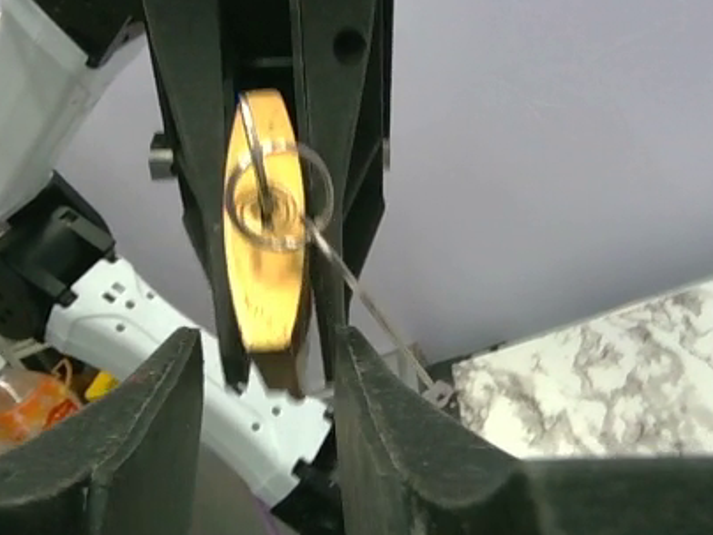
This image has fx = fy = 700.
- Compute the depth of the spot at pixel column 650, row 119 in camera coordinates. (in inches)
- Somewhere near 25.7 in.
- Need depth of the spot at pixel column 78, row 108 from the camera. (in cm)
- 34.1 cm or so.
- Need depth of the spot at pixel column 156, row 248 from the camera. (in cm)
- Around 73.6 cm.
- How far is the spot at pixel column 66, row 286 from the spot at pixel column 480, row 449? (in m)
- About 0.401 m.
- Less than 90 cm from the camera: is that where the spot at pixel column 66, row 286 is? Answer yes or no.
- Yes
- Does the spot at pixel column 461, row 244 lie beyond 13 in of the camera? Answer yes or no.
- Yes
